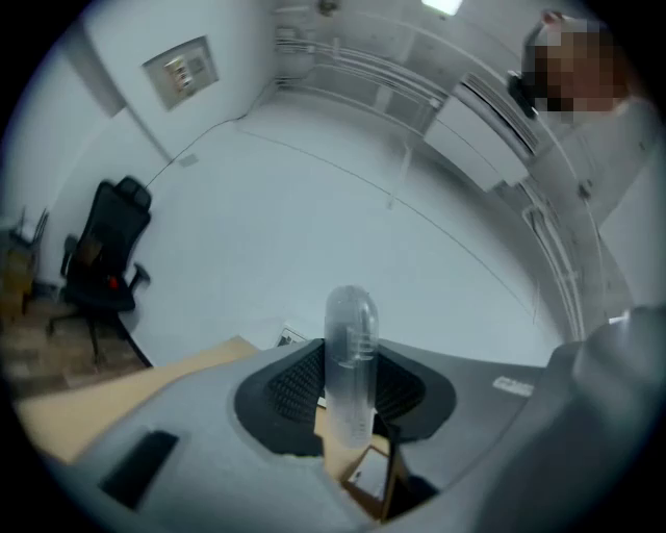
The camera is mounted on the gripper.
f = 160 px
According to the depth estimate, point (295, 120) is 1.194 meters from the camera.
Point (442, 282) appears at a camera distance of 1.055 meters.
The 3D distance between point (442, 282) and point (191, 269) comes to 1.753 meters.
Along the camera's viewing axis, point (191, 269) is 0.803 meters out.
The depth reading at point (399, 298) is 0.978 meters.
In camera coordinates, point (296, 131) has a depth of 1.158 meters.
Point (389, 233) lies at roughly 1.065 meters from the camera.
